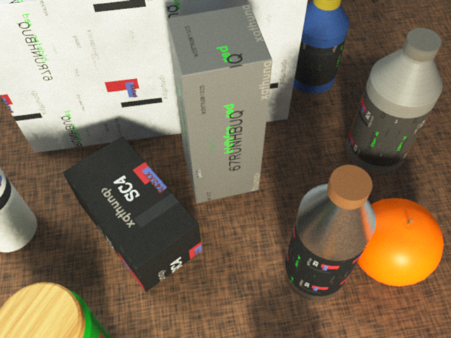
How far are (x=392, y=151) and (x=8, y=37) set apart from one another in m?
0.393

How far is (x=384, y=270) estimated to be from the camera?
0.447 meters

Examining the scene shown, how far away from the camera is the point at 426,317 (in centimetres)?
47.5

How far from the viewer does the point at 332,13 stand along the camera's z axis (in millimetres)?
539

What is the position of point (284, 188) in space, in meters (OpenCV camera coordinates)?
(0.066, 0.022, 0.553)

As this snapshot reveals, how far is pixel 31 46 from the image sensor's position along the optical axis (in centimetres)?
44.7

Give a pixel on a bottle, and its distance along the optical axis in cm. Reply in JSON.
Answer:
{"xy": [396, 103], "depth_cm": 46.4}

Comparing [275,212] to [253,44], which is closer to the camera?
[253,44]

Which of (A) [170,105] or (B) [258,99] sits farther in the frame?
(A) [170,105]

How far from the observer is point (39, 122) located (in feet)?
1.757

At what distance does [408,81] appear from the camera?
454mm

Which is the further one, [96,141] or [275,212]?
[96,141]

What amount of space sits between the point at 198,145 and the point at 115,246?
5.03 inches

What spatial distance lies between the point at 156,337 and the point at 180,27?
0.284m

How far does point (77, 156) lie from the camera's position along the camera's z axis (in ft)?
1.893

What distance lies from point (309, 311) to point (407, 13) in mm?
467

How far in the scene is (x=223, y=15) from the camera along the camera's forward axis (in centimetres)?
40.8

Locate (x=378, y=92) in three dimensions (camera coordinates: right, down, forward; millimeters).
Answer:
(147, -73, 472)
